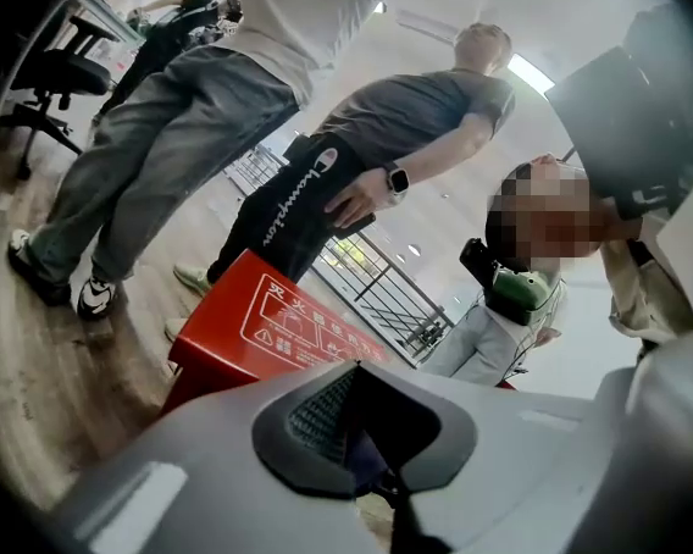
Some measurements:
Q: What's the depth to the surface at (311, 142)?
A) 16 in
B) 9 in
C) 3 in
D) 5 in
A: A
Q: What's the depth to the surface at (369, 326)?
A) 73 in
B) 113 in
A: B
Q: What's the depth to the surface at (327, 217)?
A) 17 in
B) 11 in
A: A
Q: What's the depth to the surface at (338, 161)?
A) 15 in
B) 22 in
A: A
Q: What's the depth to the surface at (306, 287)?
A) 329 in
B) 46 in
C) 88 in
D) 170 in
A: C
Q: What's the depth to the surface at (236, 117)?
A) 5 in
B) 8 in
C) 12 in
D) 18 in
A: C
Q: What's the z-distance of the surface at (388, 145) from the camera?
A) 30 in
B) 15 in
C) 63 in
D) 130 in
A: B
